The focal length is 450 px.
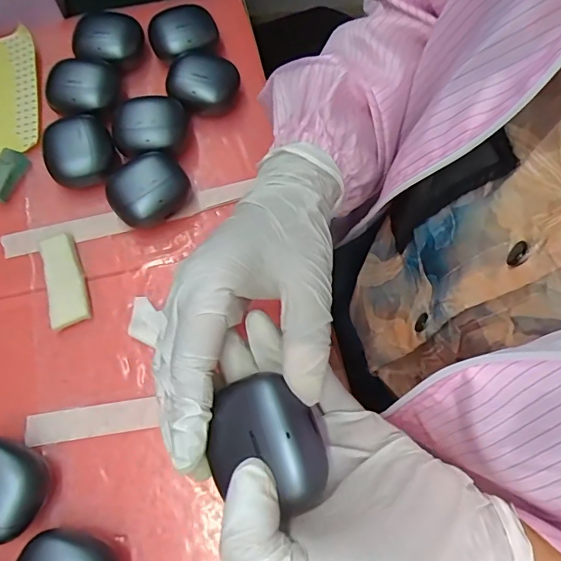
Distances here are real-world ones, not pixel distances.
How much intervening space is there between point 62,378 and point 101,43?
0.267 meters

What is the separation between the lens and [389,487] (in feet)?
0.597

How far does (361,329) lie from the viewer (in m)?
0.299

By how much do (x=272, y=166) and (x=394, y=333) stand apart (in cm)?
12.0

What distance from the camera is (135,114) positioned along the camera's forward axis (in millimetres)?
340

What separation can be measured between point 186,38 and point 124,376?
0.271 meters

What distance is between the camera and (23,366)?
0.305 m

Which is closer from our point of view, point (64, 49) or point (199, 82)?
point (199, 82)

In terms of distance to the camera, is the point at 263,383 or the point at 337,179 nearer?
the point at 263,383

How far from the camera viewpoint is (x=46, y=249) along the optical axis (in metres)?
0.325

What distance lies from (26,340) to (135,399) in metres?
0.089

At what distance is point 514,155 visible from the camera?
0.607 feet

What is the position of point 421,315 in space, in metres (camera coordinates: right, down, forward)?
(0.076, 0.019, 0.243)

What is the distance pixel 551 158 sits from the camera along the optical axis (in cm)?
16.8

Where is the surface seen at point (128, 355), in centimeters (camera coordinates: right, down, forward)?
(-10.3, 5.1, 30.7)

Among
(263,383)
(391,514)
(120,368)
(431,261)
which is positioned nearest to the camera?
(391,514)

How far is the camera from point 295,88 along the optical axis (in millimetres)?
263

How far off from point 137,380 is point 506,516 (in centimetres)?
22.2

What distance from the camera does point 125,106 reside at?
0.347 metres

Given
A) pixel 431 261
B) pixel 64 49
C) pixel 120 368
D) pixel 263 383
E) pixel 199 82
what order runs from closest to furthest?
pixel 263 383, pixel 431 261, pixel 120 368, pixel 199 82, pixel 64 49

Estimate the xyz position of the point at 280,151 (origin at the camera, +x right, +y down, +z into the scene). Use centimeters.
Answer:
(0.0, -7.1, 24.8)

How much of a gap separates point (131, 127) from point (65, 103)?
0.062 meters

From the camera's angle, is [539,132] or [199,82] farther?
[199,82]
